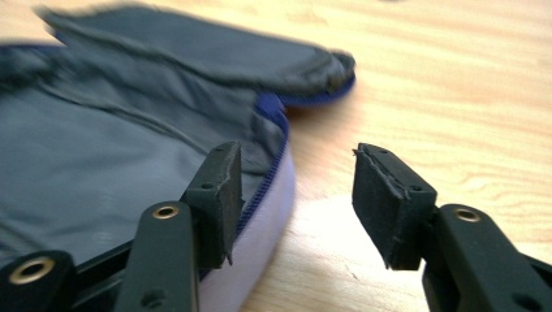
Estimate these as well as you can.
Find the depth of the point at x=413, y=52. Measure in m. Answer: 0.229 m
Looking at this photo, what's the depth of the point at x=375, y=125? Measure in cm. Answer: 18.3 cm
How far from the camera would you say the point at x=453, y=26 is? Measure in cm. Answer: 25.2 cm
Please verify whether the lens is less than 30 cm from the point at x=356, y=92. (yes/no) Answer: yes
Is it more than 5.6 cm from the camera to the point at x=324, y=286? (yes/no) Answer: yes
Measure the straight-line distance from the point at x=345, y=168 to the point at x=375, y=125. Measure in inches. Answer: 1.6 in
